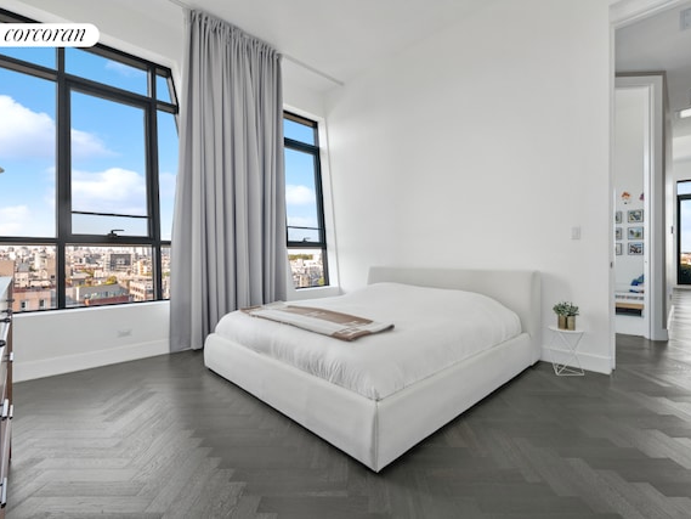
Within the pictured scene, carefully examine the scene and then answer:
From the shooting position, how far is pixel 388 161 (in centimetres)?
427

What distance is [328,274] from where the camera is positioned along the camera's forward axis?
5178 mm

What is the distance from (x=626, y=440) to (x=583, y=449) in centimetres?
26

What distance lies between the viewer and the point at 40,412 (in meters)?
2.20

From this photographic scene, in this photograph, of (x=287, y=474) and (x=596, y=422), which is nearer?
(x=287, y=474)

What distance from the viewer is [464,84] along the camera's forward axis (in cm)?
349

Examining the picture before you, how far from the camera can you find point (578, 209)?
281 cm

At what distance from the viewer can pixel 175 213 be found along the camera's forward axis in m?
3.42

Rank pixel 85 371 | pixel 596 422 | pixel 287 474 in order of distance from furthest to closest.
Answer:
pixel 85 371 → pixel 596 422 → pixel 287 474

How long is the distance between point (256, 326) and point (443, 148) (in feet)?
8.63

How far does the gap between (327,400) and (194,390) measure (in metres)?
1.26

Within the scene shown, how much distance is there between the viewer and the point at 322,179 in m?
5.21

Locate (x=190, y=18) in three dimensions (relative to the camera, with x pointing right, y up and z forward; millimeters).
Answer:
(-1487, 2307, 3423)

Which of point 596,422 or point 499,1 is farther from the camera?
point 499,1

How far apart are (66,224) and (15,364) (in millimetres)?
1176

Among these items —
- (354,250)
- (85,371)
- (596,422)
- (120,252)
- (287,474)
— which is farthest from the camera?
(354,250)

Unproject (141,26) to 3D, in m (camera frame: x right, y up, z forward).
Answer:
(-1.95, 2.23, 3.43)

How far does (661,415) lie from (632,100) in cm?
400

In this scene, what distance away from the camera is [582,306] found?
281cm

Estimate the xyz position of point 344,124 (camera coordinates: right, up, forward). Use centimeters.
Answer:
(-1, 185, 484)

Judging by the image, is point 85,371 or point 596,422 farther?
point 85,371

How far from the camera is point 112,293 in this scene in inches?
135

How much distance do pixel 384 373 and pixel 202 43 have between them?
11.9 feet
